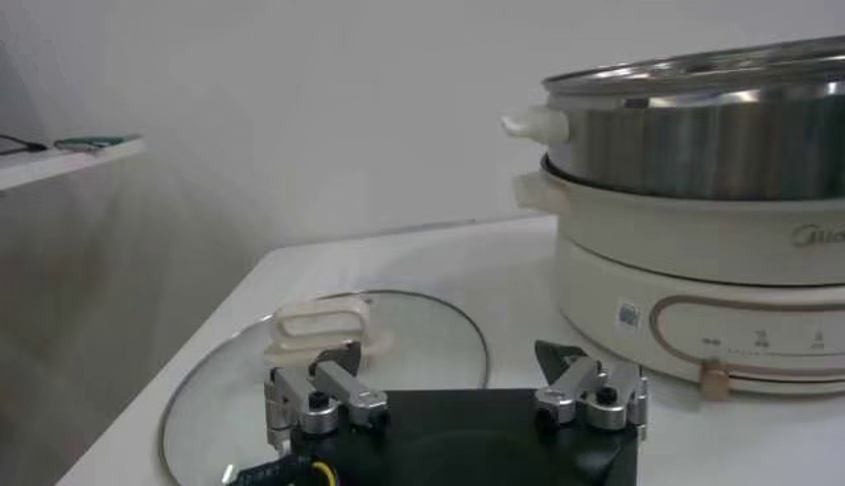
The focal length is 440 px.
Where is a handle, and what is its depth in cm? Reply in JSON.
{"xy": [541, 123], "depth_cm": 33.8}
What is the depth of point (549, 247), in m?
0.586
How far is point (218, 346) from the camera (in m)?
0.461
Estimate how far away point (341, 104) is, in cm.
65.0
